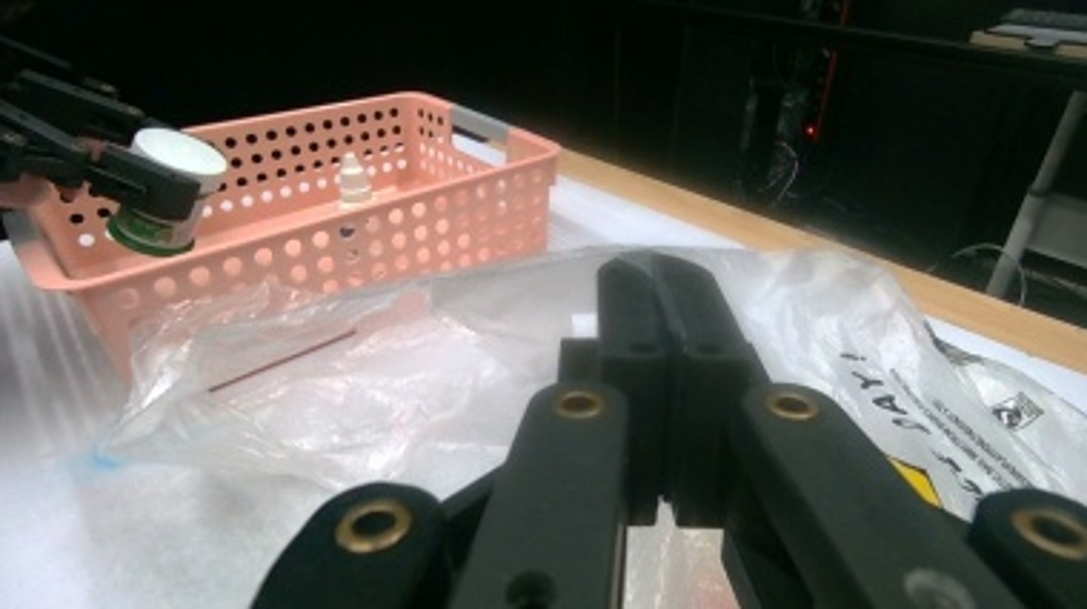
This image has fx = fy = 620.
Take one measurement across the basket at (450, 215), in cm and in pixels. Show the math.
Physical size ≈ 28.9 cm
Edge pixels: (40, 288), (539, 137)
Size in the image = √((539 − 40)² + (288 − 137)²) = 521 px
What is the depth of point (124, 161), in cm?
28.2
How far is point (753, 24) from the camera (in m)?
1.091
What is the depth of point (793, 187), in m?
2.001
